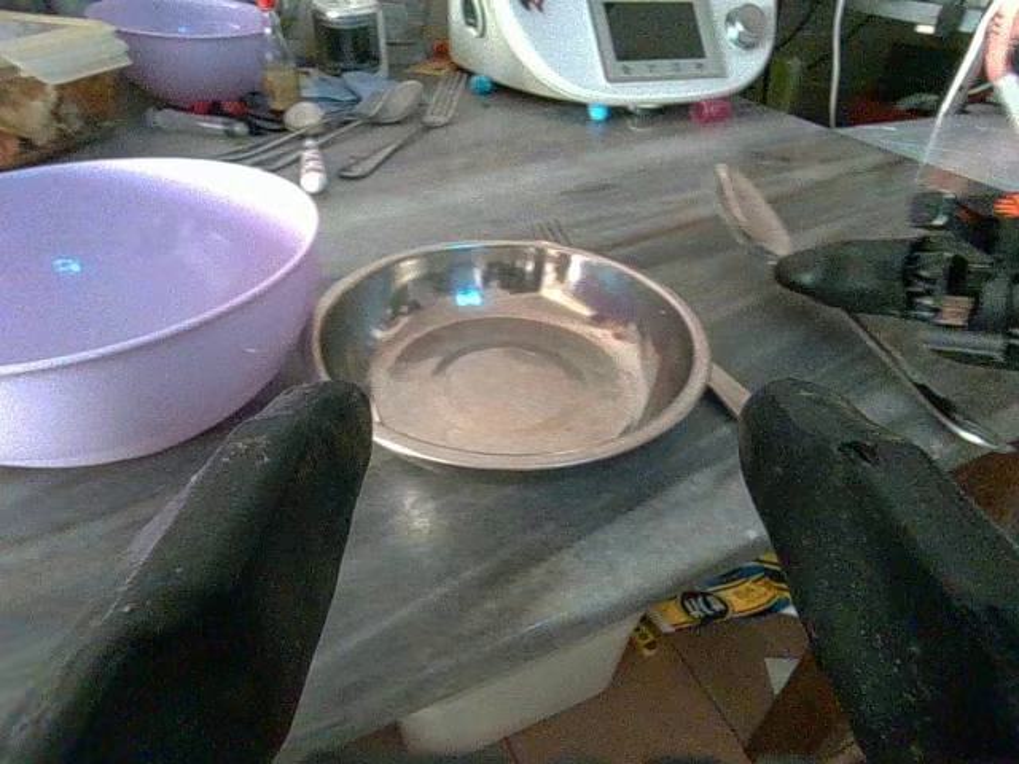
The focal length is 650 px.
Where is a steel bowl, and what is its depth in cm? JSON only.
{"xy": [500, 354], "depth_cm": 26.3}
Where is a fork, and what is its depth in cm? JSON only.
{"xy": [448, 94], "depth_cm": 57.8}
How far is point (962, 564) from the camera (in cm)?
5.9
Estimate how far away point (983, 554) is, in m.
0.060
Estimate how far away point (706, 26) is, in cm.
56.2
